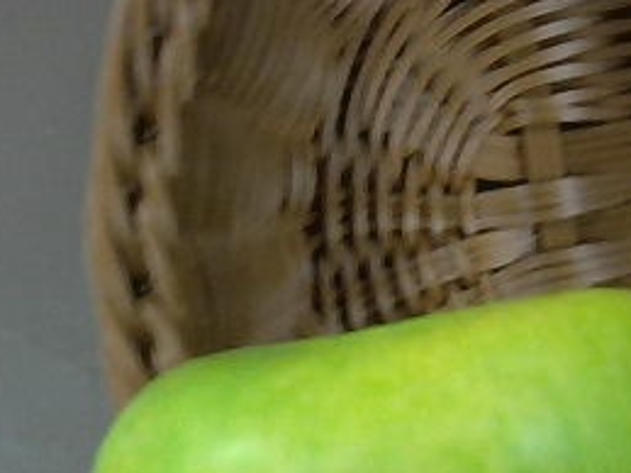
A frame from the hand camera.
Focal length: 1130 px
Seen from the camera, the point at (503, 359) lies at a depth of 12.7cm.
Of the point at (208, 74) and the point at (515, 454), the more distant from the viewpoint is the point at (208, 74).
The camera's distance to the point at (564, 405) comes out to 12.2cm.
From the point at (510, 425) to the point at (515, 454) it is 0.3cm.
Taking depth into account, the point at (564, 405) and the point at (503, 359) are 0.9cm apart.
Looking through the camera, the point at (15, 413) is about 26.8cm away.
